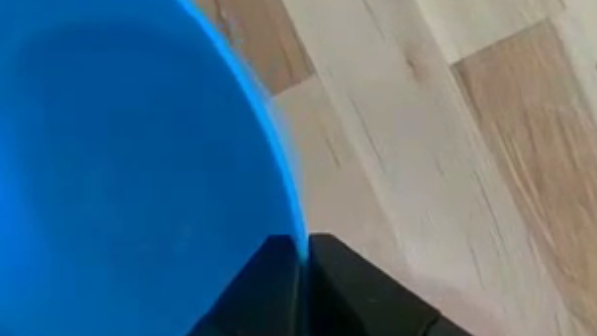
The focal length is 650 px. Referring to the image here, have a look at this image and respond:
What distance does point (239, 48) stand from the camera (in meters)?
0.253

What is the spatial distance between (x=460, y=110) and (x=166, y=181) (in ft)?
0.453

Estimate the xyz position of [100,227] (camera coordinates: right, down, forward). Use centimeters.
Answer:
(-4.4, 1.3, 14.0)

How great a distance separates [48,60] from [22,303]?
5.6 cm

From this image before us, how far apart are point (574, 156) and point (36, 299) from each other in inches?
7.23

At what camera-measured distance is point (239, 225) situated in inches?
5.09

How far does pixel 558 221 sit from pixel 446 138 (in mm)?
49

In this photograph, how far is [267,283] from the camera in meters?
0.084

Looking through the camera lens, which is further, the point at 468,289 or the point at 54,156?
the point at 468,289

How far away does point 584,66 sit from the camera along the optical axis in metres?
0.231

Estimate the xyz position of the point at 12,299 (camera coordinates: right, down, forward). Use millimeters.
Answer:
(-66, 30, 144)

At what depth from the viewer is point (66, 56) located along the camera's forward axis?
13.4 cm

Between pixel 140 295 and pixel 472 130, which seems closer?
pixel 140 295

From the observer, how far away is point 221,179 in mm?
130

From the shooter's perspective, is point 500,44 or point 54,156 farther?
point 500,44

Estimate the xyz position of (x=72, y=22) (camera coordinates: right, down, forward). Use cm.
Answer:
(-4.7, -3.0, 12.9)

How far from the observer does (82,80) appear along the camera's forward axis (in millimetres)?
135

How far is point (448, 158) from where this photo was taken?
0.242 metres

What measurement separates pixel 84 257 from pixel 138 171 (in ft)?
0.078

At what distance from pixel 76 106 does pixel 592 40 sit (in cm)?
17.9

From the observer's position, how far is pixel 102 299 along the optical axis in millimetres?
140
